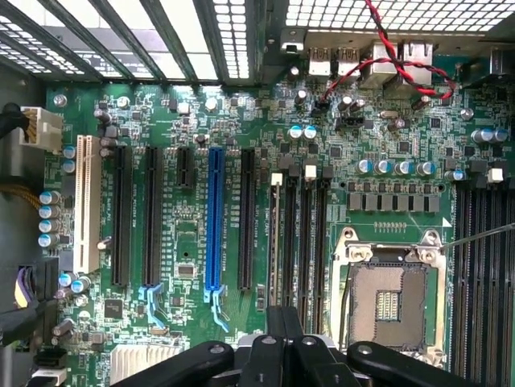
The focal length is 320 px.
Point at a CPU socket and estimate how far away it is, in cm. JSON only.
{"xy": [389, 300], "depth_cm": 21.1}
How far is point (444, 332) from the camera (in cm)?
21.1
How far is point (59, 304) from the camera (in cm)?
20.9
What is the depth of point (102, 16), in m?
0.134
